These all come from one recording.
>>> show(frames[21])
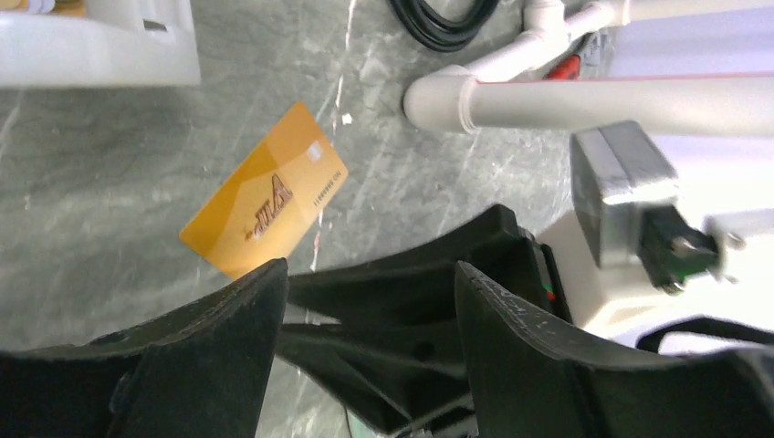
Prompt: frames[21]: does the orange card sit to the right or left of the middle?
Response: left

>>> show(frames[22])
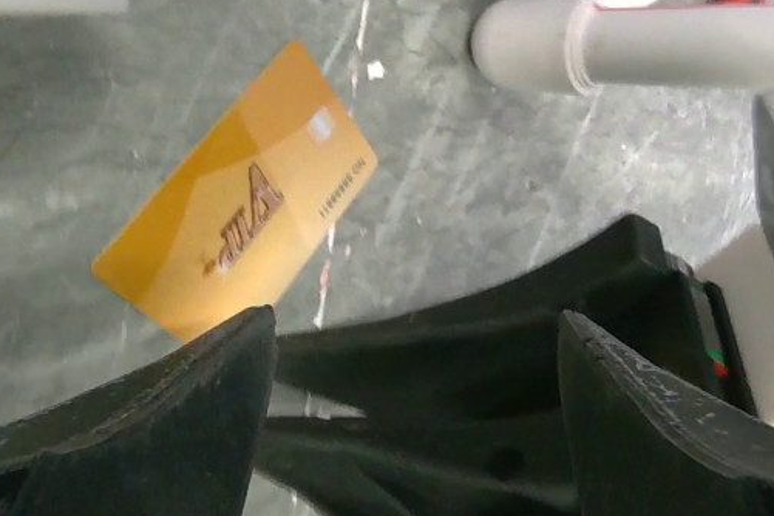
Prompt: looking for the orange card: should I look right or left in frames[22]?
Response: left

